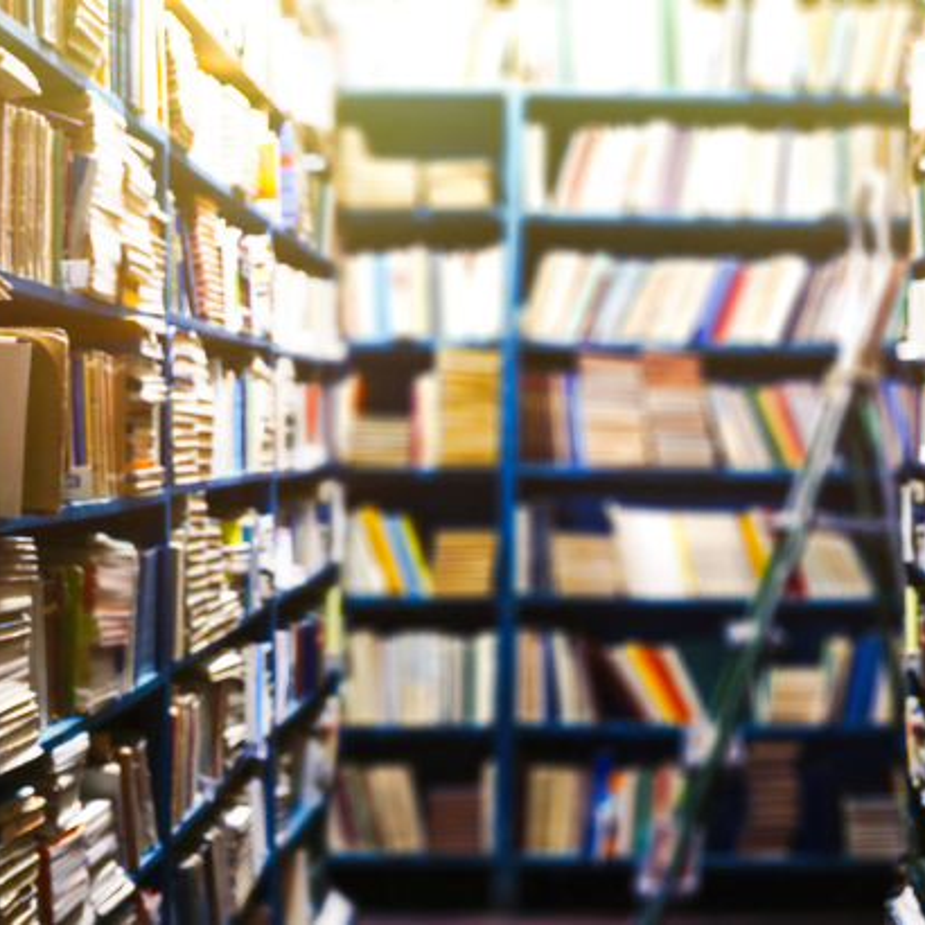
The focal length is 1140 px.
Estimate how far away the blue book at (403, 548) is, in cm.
321.5
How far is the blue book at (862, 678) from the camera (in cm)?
326.8
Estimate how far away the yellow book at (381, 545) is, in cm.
319.9
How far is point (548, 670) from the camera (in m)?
3.25
